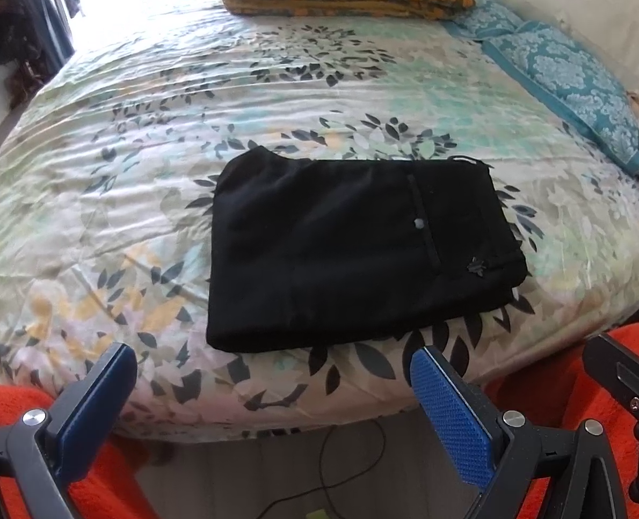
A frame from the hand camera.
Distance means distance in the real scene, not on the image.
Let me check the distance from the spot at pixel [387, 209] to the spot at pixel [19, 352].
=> Around 18.3 inches.
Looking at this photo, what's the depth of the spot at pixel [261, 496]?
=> Around 22.6 inches.
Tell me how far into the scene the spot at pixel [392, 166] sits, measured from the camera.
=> Around 14.7 inches.
